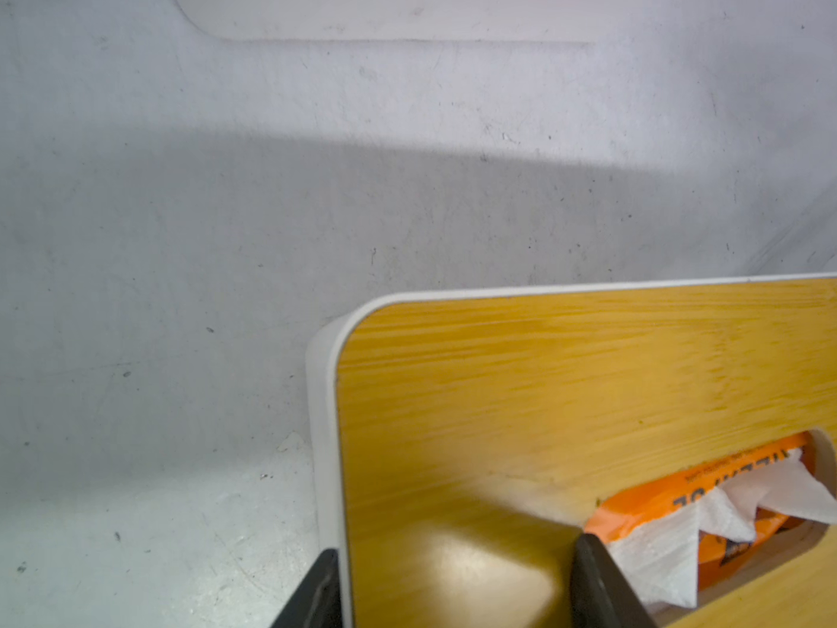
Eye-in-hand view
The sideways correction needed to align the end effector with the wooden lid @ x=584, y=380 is 3 centimeters right.
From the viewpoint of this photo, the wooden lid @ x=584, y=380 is 9 centimeters away.
